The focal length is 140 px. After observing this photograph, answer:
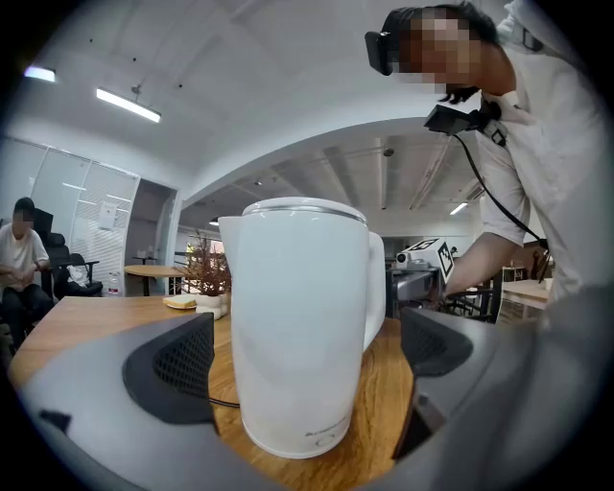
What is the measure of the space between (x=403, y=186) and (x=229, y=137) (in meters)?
5.317

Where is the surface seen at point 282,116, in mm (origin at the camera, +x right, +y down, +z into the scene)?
(-359, -1716, 1577)

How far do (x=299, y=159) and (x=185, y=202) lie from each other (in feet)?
10.110

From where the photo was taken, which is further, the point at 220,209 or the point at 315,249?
the point at 220,209

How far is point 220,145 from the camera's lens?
2.258 metres

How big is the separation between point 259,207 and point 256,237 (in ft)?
0.073

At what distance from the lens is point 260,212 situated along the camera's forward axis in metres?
0.100

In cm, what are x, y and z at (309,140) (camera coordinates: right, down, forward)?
(0.4, -107.9, 133.8)

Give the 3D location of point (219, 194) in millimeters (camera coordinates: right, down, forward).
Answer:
(-3508, -1899, 4969)

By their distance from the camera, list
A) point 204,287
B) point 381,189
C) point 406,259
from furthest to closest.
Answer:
1. point 381,189
2. point 204,287
3. point 406,259

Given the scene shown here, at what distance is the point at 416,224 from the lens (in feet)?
18.874

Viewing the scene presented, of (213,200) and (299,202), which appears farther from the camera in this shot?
(213,200)

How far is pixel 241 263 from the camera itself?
0.107 m

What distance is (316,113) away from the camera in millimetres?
1336

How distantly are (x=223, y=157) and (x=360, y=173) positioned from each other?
3.868 metres

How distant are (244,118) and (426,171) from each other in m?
4.695

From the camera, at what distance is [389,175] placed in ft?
12.936

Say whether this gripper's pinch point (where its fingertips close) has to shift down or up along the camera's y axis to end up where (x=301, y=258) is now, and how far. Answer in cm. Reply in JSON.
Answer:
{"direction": "up", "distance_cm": 4.3}

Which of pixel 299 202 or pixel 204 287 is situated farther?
pixel 204 287

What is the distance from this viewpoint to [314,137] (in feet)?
4.262

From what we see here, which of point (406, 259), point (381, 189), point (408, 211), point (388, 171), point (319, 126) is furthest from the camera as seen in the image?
point (408, 211)

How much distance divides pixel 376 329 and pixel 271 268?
193 millimetres

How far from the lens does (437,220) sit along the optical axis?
5335mm

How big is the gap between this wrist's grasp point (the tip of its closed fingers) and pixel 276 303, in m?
0.035

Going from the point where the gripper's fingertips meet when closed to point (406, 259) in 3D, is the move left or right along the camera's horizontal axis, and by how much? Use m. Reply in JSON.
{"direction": "right", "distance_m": 0.175}

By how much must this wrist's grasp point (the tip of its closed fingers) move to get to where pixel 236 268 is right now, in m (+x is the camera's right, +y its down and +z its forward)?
(-0.068, -0.032, 0.001)

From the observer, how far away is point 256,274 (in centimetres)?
9.9
